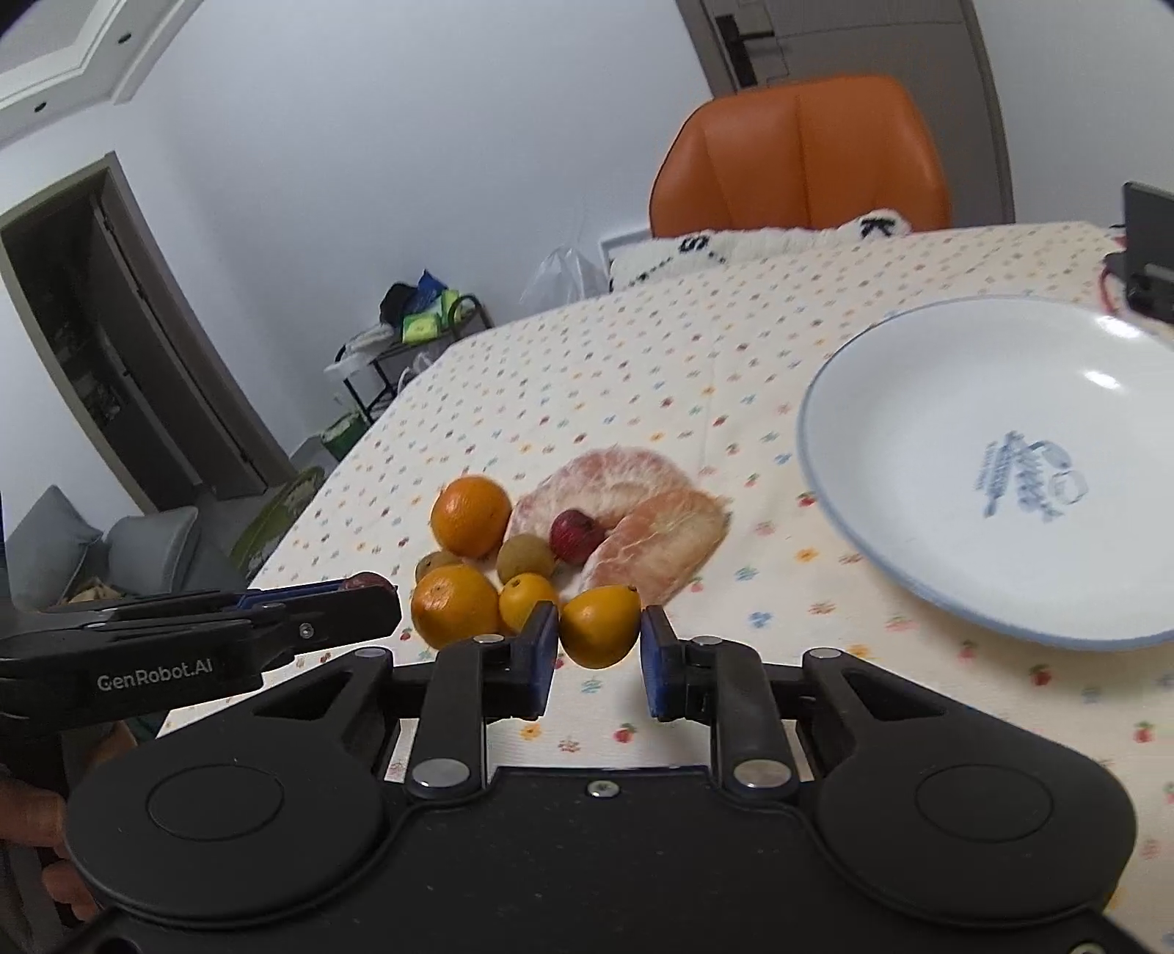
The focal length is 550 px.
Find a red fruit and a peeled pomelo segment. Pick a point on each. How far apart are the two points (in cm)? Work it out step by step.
Red fruit: at (577, 534), depth ≈ 23.9 cm
Peeled pomelo segment: at (654, 551), depth ≈ 21.7 cm
Difference in the image plane ≈ 3.2 cm
Depth difference = 23.9 - 21.7 = 2.2 cm
Distance = √(difference in the image plane² + depth difference²) = √(3.2² + 2.2²) = 3.9 cm
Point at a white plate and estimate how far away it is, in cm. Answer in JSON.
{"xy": [988, 448], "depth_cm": 19.8}
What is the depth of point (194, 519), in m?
1.254
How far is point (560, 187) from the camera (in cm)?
159.7
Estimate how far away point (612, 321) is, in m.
0.474
